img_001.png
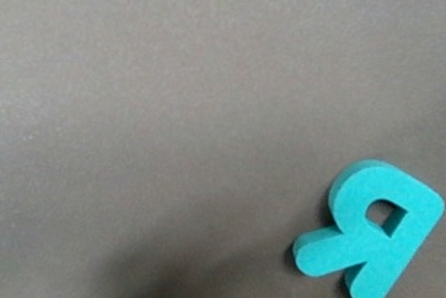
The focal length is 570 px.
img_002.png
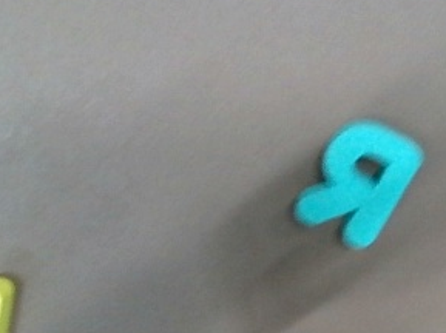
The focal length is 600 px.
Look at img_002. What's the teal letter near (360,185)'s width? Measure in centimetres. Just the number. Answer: 2.5
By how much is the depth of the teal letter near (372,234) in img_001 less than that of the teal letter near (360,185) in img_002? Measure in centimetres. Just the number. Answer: 3.3
